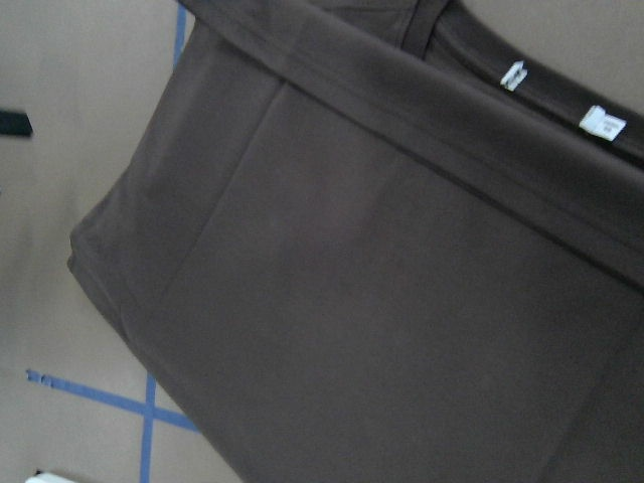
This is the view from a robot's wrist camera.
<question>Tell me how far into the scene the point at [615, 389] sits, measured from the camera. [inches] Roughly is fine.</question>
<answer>10 in</answer>
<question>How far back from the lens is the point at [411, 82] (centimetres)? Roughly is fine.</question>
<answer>29 cm</answer>
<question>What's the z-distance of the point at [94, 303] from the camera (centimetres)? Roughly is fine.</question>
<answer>40 cm</answer>
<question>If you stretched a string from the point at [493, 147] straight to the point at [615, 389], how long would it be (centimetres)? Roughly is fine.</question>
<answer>15 cm</answer>
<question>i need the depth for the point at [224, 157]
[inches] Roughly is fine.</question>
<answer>14 in</answer>
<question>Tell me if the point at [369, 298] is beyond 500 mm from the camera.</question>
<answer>no</answer>
